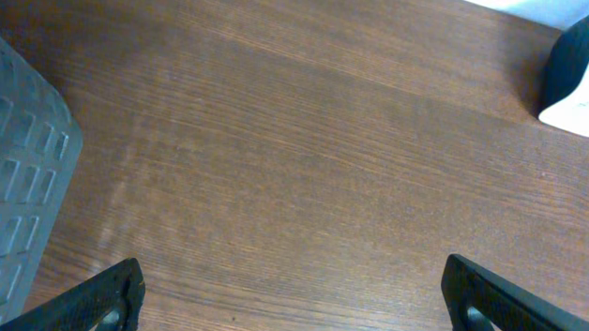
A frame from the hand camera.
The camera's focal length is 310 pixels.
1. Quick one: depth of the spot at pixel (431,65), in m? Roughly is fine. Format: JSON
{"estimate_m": 0.36}
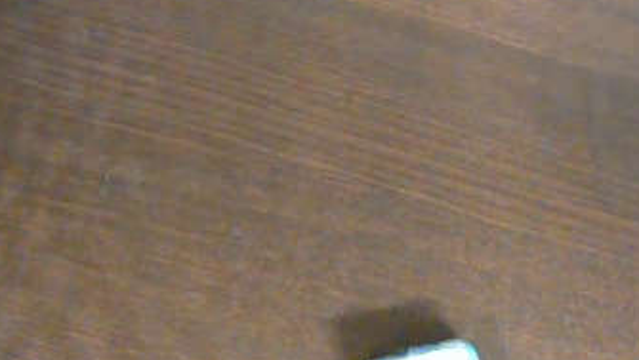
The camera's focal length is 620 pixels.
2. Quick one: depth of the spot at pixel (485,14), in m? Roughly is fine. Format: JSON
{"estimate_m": 0.36}
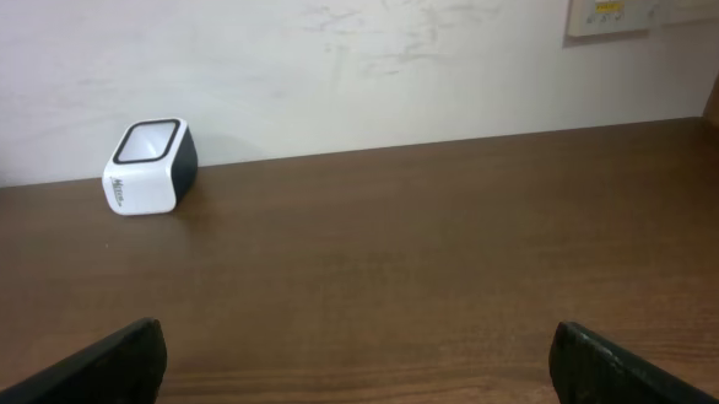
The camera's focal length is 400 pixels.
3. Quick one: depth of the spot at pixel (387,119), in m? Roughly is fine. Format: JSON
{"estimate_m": 0.61}
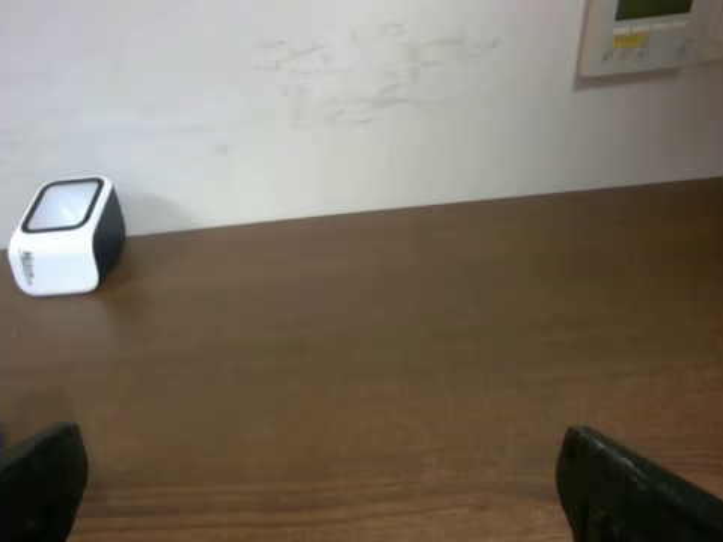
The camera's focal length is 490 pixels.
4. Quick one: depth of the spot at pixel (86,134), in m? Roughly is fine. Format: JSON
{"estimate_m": 0.55}
